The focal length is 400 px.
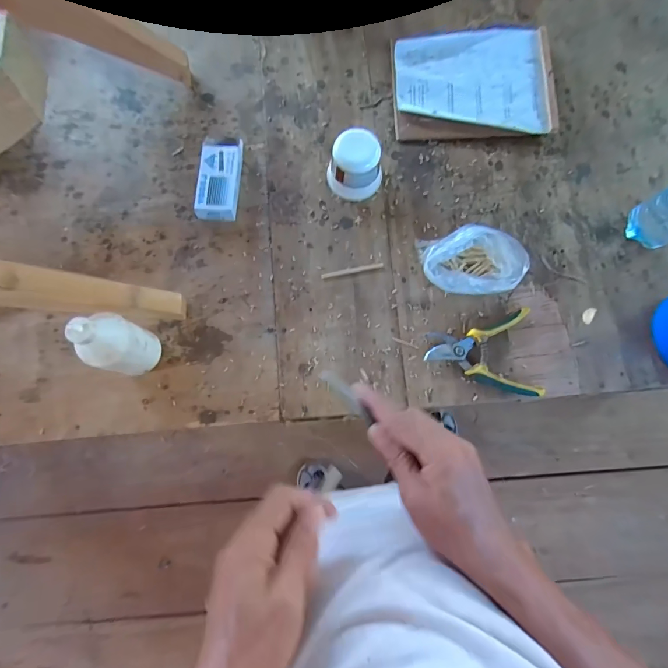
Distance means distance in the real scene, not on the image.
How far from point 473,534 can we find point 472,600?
0.04 metres

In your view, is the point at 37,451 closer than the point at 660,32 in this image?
No

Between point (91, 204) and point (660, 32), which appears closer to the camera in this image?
point (91, 204)

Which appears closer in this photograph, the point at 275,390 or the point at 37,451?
the point at 275,390

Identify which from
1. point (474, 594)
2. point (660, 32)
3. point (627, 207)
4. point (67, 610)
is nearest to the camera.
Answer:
point (474, 594)

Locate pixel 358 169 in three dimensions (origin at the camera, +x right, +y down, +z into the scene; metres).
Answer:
(0.039, -0.265, 0.641)

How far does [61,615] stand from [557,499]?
5.387ft

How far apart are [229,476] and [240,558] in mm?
1135

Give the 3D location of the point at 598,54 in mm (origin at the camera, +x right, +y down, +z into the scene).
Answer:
(497, -525, 747)

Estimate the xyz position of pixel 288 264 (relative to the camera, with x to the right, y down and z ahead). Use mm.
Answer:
(-77, -117, 671)

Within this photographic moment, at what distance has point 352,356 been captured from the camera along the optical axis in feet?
2.09

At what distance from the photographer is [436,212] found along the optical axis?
2.266ft

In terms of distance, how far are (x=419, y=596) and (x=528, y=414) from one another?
1.19 metres

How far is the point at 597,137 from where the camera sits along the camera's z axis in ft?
2.38

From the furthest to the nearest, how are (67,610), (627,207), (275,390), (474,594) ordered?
(67,610) → (627,207) → (275,390) → (474,594)

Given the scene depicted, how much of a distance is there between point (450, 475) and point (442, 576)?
72mm

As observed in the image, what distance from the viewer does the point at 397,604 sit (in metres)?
0.27

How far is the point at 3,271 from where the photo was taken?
46.2 cm

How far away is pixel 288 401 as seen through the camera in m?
0.62

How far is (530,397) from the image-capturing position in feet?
2.02

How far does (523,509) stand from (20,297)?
1472 millimetres

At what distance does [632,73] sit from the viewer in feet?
2.44

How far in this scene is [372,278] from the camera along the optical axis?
0.66m
